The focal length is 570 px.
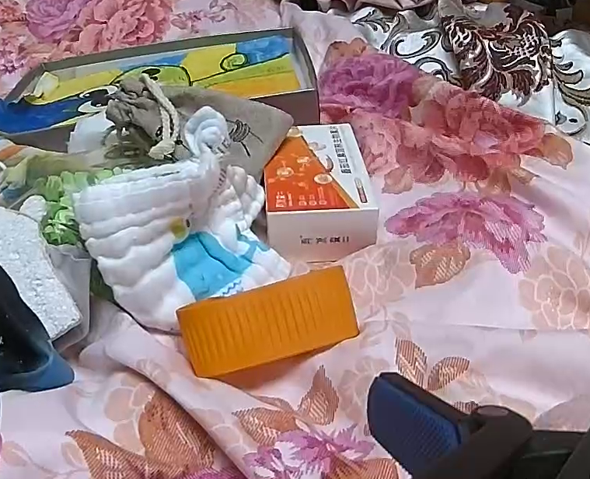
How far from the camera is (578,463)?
0.07 m

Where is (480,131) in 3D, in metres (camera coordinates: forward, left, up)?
(0.470, -0.161, 0.090)

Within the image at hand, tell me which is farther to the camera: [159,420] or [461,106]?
[461,106]

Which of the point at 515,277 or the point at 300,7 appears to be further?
the point at 300,7

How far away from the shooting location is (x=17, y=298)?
30.7 cm

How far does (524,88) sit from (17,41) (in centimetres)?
68.4

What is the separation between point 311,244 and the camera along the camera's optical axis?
39.7 cm

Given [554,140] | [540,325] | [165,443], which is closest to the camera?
[165,443]

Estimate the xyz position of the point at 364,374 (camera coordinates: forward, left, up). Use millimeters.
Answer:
(286, -36, -68)

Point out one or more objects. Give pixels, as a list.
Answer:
- picture box (177, 71)

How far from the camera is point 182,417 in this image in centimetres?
26.9

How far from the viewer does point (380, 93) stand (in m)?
0.56

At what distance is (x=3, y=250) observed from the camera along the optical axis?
317 millimetres

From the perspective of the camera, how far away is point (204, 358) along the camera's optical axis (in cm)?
30.3

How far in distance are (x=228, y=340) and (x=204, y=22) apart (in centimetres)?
62.1

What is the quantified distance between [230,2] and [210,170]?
1.923 feet

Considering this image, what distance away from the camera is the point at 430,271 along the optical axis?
0.35 m

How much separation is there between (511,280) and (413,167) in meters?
0.16
